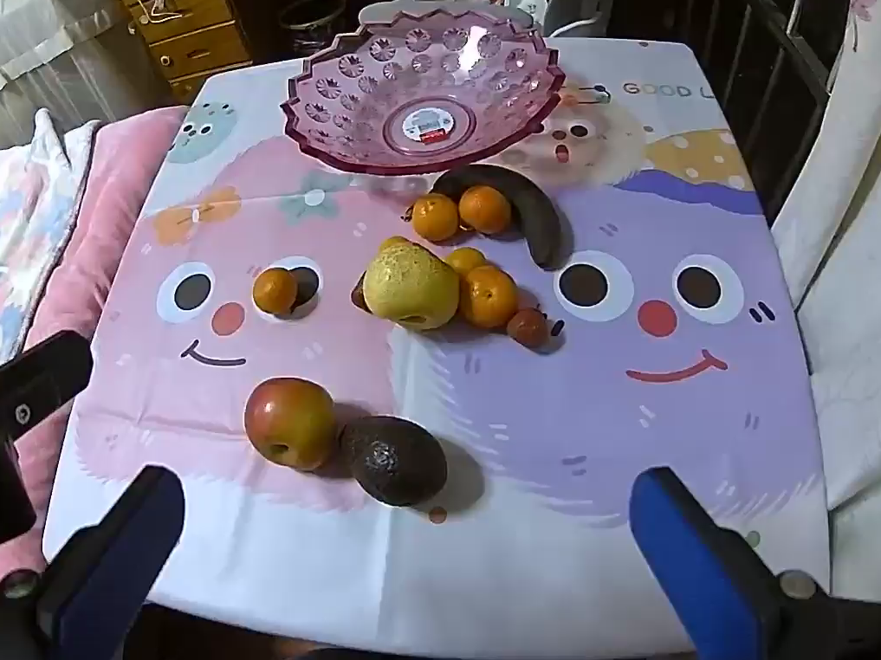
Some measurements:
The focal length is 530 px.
(1) Someone meant to say 'the left one' of the avocado at (393,456) and the banana at (537,217), as the camera sees them, but said 'the right one' by mistake. Which did they intend, the banana at (537,217) or the avocado at (393,456)?
[a] the avocado [b] the banana
Solution: a
(2) If a divider were set up midway between the avocado at (393,456) and the banana at (537,217), which compartment would the avocado at (393,456) end up in, from the camera's view: right or left?
[a] left [b] right
Solution: a
(3) Looking from the bottom of the picture upward, is the avocado at (393,456) seen later than the banana at (537,217)?
[a] no [b] yes
Solution: a
